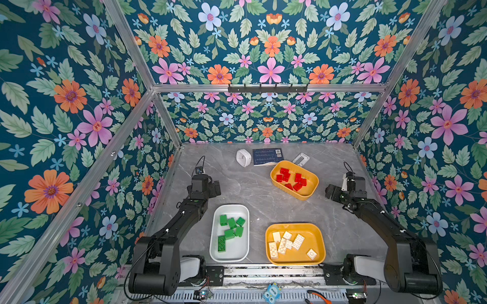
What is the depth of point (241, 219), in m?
0.884
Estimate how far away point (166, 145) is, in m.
1.129
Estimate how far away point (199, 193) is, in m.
0.685
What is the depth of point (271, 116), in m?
1.107
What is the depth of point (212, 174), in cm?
107.3
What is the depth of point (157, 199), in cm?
102.3
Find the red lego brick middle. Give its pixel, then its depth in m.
(298, 176), 1.035 m
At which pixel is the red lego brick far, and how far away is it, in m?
(285, 172), 1.052 m
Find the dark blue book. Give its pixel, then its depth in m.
(261, 157), 1.139 m
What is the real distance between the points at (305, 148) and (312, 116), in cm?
20.7
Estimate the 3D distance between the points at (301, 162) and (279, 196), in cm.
25.8
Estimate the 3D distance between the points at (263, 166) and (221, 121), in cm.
37.7
